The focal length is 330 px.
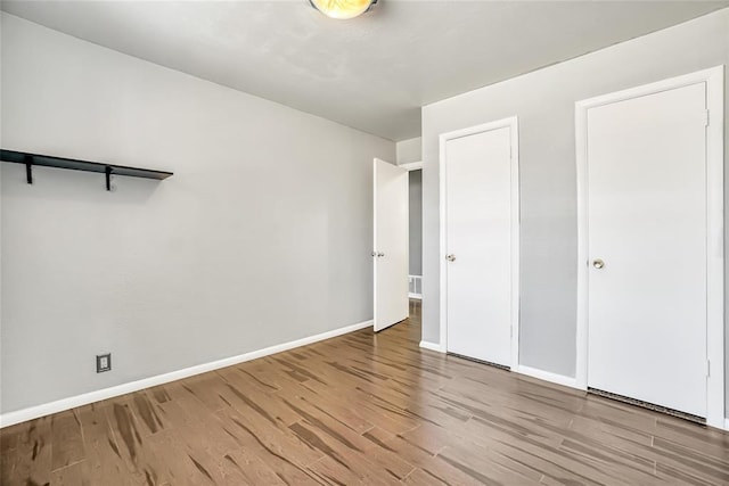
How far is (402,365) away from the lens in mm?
2996

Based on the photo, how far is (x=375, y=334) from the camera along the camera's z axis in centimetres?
401

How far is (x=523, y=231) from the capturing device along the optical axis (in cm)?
280

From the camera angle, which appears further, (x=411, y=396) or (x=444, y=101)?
(x=444, y=101)

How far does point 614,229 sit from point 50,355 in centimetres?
397

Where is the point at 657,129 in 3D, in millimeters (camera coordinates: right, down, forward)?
(1979, -769, 2199)

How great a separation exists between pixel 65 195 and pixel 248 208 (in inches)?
51.5

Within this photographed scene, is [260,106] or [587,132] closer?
[587,132]

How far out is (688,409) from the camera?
2.10 m

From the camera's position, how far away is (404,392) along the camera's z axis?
2488 mm

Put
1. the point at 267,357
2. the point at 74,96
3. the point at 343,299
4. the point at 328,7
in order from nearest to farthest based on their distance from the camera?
the point at 328,7 < the point at 74,96 < the point at 267,357 < the point at 343,299

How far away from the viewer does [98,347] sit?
91.0 inches

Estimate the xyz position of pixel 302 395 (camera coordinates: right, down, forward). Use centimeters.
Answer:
(-46, 114, 244)

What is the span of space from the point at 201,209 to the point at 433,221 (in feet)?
7.29

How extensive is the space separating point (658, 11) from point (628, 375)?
93.6 inches

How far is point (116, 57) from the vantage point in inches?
94.6

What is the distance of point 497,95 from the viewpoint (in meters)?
2.95

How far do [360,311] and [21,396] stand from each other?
3051mm

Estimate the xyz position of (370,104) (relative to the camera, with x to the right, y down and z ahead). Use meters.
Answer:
(0.06, -1.44, 3.38)

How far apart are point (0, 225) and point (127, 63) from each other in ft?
4.59

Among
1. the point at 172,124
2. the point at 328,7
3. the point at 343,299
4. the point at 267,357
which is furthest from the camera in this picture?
the point at 343,299

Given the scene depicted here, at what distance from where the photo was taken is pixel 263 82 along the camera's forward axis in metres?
2.90
